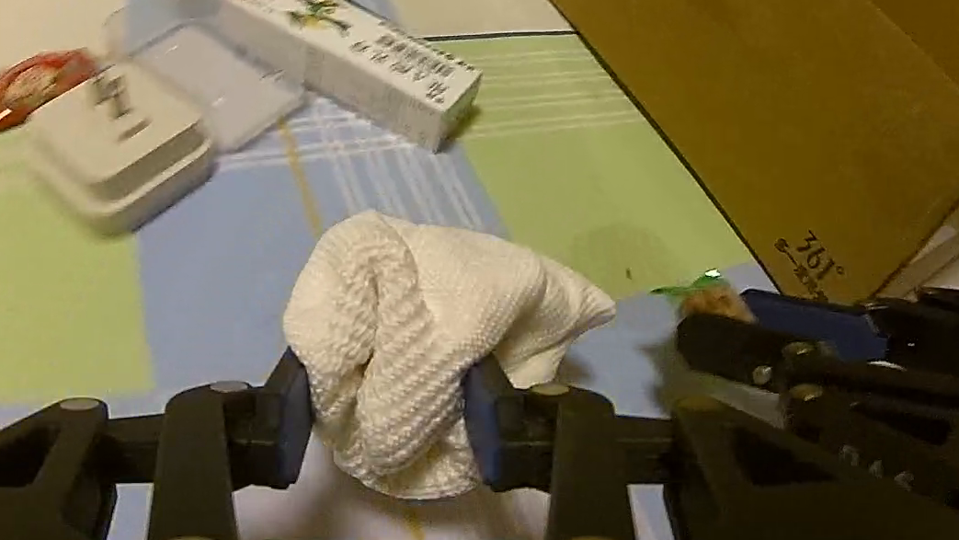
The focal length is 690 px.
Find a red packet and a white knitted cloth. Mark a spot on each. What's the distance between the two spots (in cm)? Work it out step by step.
Red packet: at (25, 87), depth: about 28.2 cm
White knitted cloth: at (426, 334), depth: about 13.8 cm
Offset across the image: about 19.2 cm
Depth offset = 28.2 - 13.8 = 14.4 cm
Distance = sqrt(offset across the image^2 + depth offset^2) = sqrt(19.2^2 + 14.4^2) = 24.0 cm
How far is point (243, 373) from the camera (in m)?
0.22
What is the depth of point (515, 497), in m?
0.20
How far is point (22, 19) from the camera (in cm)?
33.0
